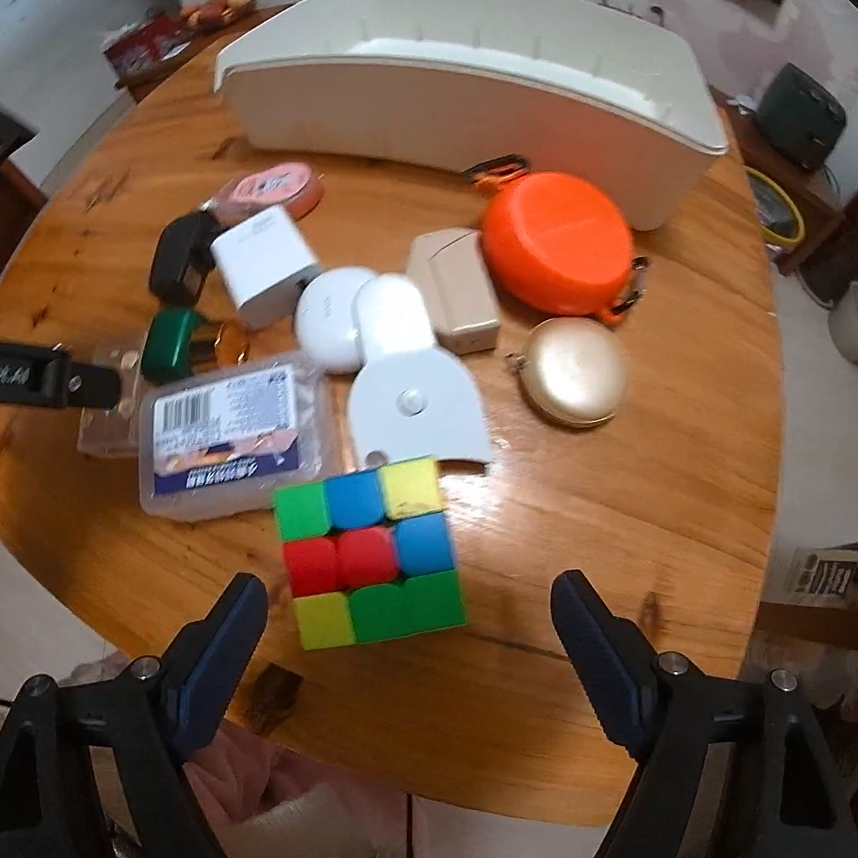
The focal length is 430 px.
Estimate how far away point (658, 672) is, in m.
0.069
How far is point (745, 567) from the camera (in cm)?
16.2
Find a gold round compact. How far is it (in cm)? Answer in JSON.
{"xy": [570, 365], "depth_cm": 17.1}
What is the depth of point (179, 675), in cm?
6.9
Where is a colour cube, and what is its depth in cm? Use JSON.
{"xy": [367, 553], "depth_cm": 12.3}
